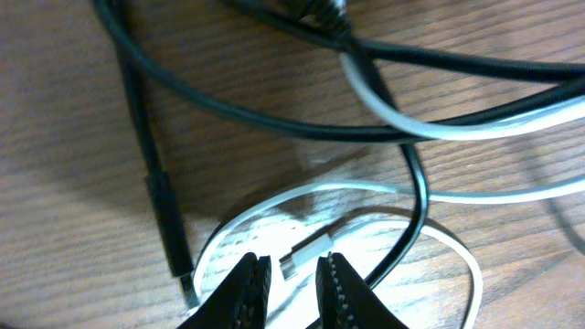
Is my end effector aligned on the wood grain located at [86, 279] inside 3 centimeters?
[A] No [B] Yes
A

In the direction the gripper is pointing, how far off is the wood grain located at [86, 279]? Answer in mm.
9 millimeters

